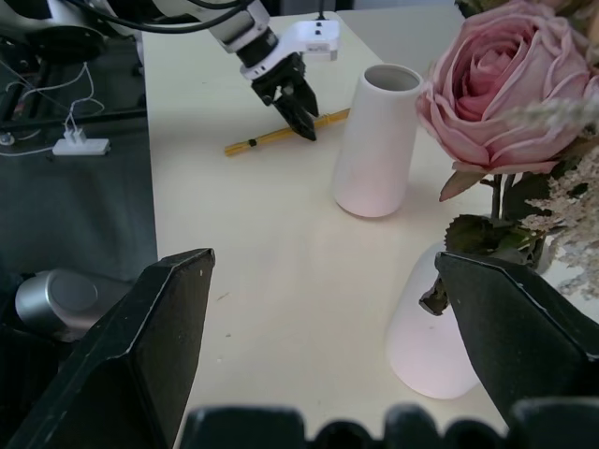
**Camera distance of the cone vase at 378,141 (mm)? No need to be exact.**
322 mm

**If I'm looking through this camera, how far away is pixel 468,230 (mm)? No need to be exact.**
146 mm

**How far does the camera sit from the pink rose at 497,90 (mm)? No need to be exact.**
114 mm

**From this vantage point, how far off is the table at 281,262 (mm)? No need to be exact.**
359 mm

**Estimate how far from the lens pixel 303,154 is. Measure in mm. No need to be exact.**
466 mm

